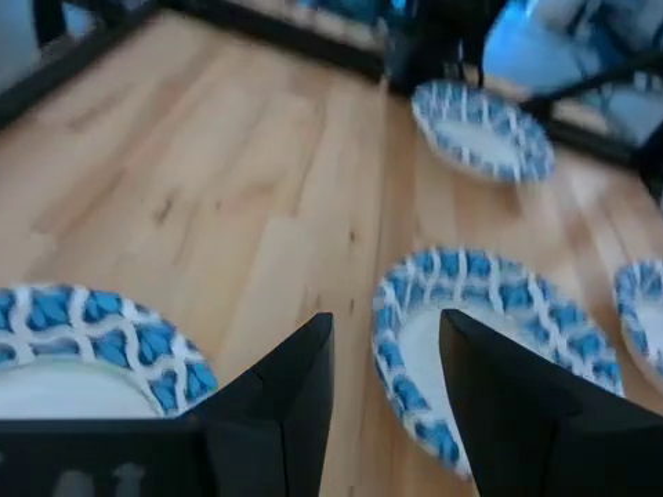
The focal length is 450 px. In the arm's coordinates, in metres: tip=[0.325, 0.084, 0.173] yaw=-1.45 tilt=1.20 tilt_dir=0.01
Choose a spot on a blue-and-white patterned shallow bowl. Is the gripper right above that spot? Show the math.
Blue-and-white patterned shallow bowl: pixel (467, 280)
Going straight down, the gripper lands: below the image
Offset right in the image ≈ 0.131 m
Offset up in the image ≈ 0.182 m
Image right, in the arm's axes = (cos(yaw), sin(yaw)) = (cos(-1.45), sin(-1.45)) = (0.121, -0.993)
Image up, in the arm's axes = (-sin(yaw), cos(yaw)) = (0.993, 0.121)
Move = offset right × image right + offset up × image up = 0.131 × (0.121, -0.993) + 0.182 × (0.993, 0.121) = (0.197, -0.108) m
New position = tip + move = (0.325, 0.084) + (0.197, -0.108) = (0.522, -0.024) m
Distance to move = √(0.197² + (-0.108)²) = 0.225 m
Lined up (within 0.02 m)? 0.225 ≥ 0.02, so no
